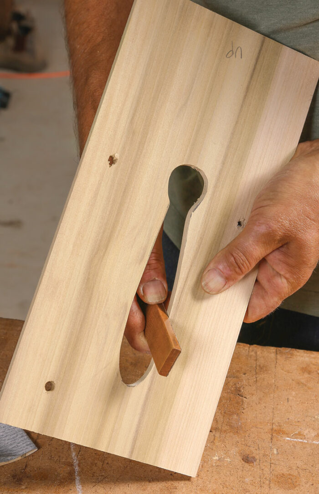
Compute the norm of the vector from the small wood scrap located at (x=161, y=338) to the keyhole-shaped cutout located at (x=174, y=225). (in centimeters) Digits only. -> 19.8
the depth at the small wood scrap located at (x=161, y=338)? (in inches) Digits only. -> 16.8
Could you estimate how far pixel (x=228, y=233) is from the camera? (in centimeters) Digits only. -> 46.2
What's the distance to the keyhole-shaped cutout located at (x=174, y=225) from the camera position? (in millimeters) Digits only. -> 610
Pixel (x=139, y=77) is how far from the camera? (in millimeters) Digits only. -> 441
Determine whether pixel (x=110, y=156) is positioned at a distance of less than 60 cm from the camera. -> yes
